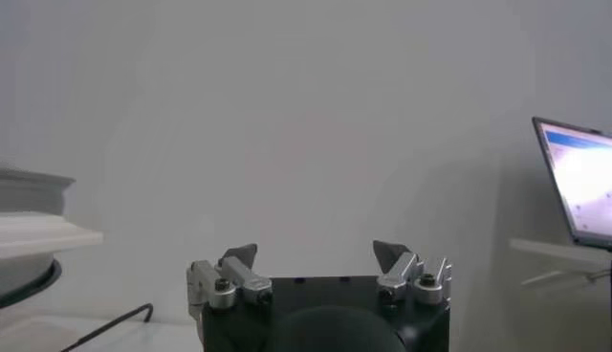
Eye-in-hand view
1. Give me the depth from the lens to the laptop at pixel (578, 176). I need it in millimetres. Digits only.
648
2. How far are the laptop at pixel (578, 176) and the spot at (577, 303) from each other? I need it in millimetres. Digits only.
334
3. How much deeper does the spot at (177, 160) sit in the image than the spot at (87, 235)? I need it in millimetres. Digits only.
360
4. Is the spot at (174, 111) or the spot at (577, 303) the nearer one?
spot at (174, 111)
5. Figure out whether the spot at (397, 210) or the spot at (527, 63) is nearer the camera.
spot at (397, 210)
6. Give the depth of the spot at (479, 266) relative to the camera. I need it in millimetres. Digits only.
693
